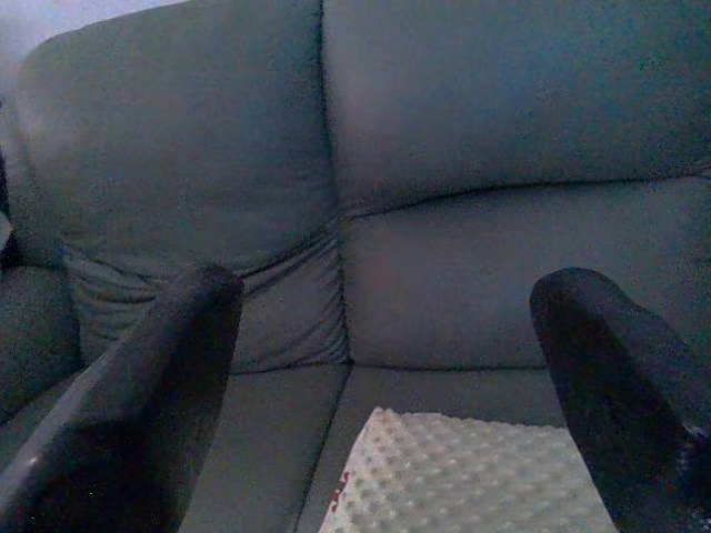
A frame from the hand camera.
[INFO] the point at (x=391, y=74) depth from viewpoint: 61.0 cm
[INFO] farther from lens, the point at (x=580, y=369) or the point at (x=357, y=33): the point at (x=357, y=33)
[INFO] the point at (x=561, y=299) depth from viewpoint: 8.9 cm
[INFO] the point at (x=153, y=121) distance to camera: 65.9 cm
